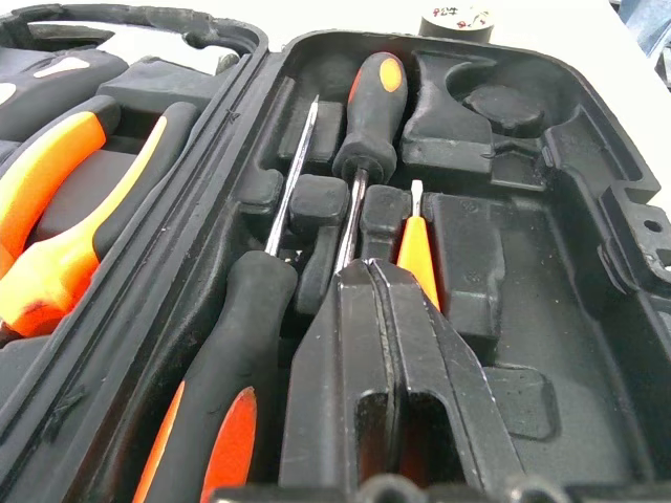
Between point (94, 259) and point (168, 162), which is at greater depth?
point (168, 162)
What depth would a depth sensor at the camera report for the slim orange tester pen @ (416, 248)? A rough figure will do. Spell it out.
twelve centimetres
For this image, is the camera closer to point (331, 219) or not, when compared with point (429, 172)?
yes
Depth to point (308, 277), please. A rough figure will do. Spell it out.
twelve centimetres
